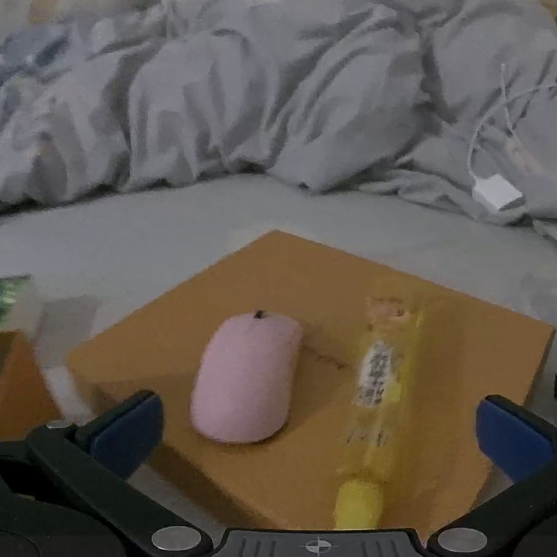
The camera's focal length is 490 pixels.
Looking at the picture, what's the actual width of the pink mouse?
Answer: Best guess: 0.056 meters.
